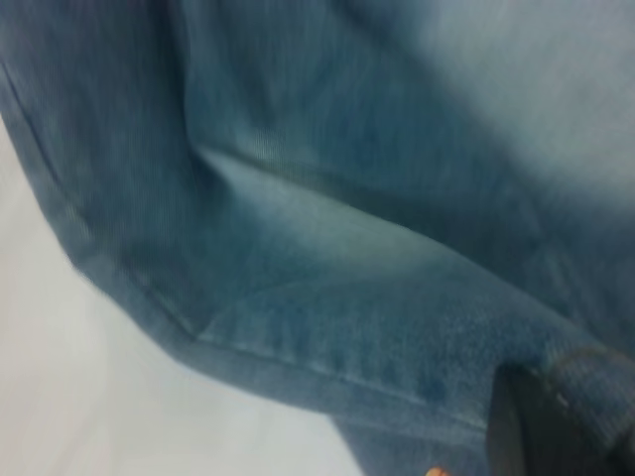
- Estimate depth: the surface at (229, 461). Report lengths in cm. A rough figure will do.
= 30
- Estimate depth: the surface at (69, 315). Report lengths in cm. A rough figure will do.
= 38
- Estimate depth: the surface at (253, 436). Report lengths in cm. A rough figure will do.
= 30
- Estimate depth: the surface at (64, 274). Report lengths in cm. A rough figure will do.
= 39
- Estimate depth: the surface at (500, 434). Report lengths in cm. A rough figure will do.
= 11
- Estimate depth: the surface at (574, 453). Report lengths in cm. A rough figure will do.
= 9
